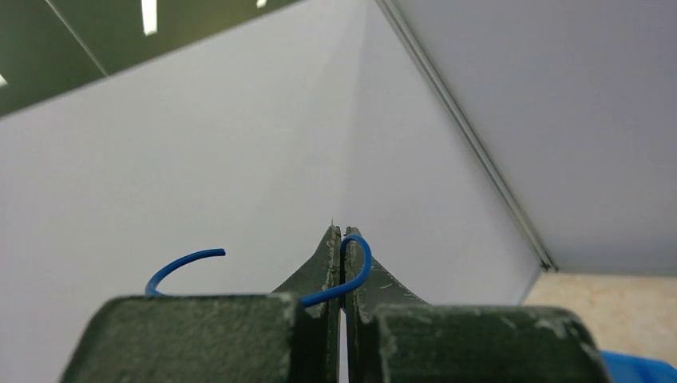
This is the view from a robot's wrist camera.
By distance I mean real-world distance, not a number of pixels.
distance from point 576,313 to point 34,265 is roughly 103cm
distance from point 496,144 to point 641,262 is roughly 43cm
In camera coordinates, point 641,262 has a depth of 81cm.
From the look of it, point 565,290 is 85cm from the camera.
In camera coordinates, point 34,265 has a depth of 49cm.
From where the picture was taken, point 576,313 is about 77cm away.
